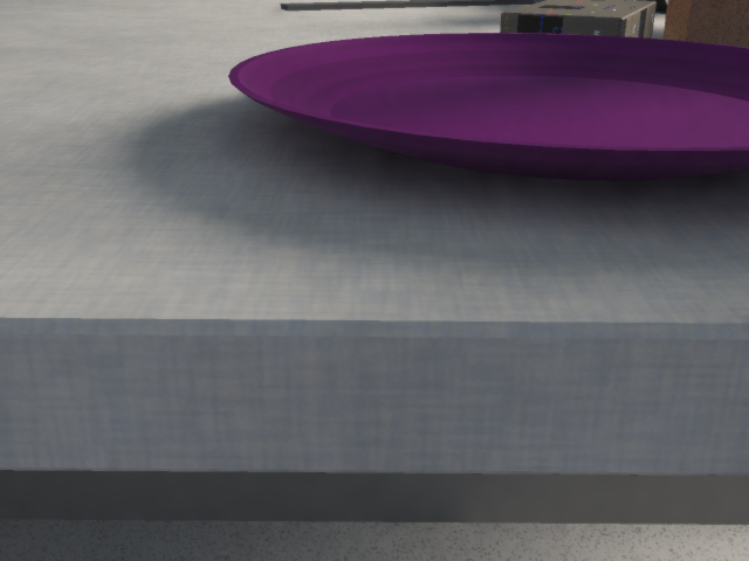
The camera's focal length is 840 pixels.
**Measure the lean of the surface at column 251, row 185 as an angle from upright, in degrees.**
Around 90°.

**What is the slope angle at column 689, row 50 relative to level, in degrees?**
Around 31°.

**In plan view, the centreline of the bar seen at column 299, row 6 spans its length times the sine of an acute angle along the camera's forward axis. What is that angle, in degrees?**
Around 22°.

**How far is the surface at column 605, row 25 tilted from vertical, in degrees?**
Around 2°.

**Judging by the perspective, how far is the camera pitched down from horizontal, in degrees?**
Around 23°.

